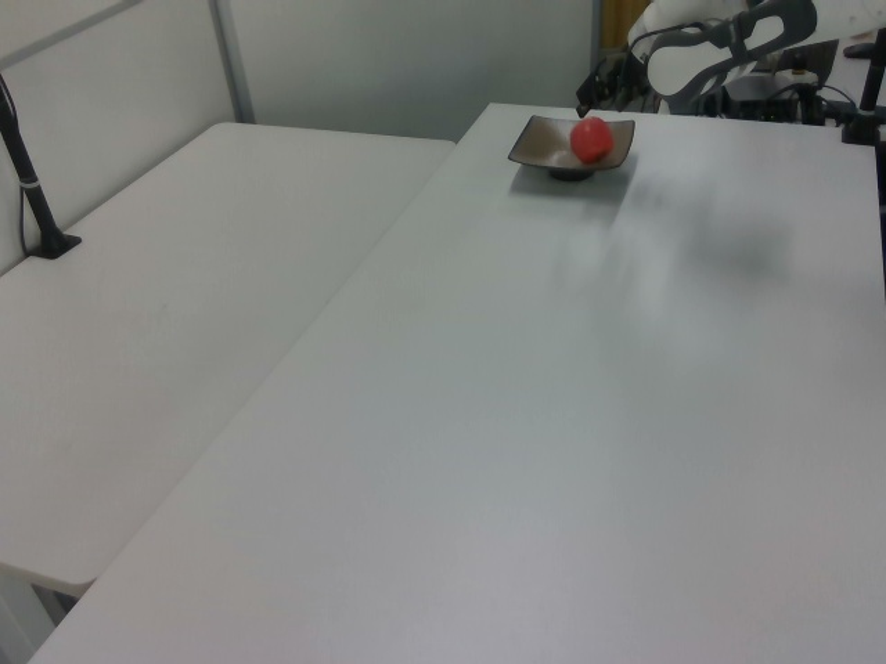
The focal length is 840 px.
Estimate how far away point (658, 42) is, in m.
1.190
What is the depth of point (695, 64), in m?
1.147
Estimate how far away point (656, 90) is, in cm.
120.8
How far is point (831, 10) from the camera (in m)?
1.019
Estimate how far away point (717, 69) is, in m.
1.131
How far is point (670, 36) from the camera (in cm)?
117.4
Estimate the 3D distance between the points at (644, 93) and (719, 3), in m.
0.286
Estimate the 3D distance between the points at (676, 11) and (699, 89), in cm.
14.0
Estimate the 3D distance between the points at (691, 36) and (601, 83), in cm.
24.7
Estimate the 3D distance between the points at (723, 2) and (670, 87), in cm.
14.3
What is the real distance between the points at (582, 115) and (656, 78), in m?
0.287
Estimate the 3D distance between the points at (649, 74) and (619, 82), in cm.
19.9
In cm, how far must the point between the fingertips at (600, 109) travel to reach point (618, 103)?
4.0
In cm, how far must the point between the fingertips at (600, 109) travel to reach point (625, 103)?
4.5
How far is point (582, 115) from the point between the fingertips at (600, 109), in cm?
4.7
